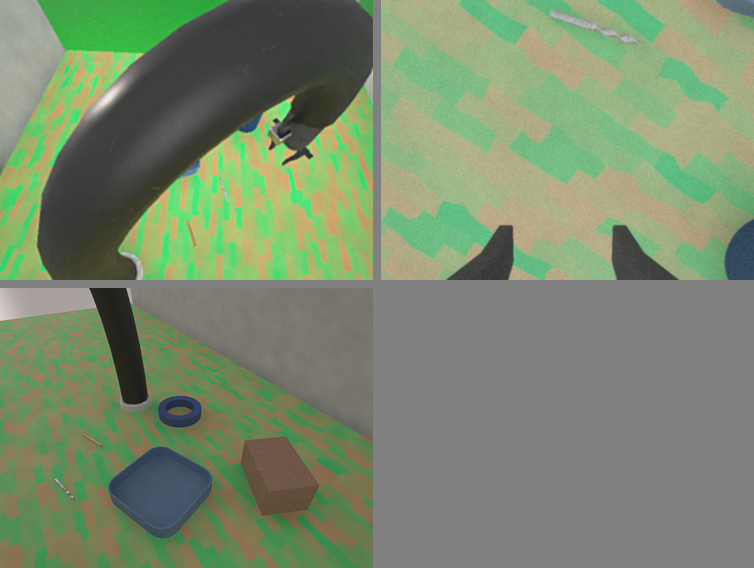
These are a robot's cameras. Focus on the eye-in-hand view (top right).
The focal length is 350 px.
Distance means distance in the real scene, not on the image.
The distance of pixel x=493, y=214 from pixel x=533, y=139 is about 3 inches.
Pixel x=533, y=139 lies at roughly 11 inches from the camera.
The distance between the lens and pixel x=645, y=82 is 11 inches.
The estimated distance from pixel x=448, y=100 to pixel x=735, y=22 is 9 inches.
